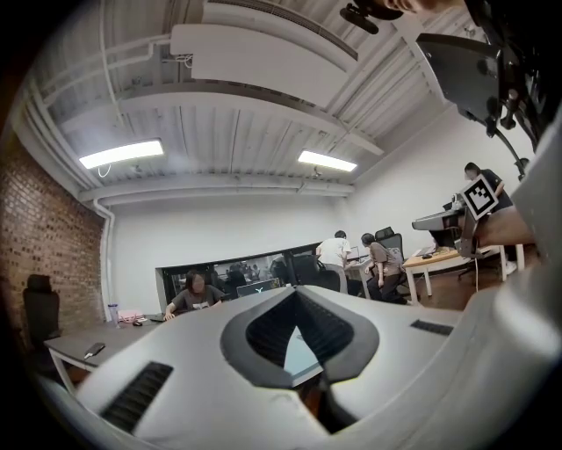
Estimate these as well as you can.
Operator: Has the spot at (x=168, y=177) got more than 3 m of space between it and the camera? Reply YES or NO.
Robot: NO
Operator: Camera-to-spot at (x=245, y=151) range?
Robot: 1.83 m
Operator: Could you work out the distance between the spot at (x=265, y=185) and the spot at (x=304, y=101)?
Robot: 1.26 m
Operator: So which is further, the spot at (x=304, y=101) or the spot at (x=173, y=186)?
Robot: The spot at (x=173, y=186)
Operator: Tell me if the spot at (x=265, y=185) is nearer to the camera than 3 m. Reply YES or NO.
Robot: YES
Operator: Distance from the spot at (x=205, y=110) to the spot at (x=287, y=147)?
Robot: 1.26 m
